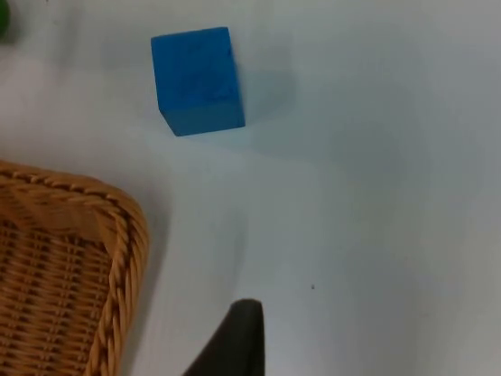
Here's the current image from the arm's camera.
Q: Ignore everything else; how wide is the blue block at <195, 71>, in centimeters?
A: 4.9 cm
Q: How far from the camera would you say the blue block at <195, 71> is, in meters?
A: 0.342 m
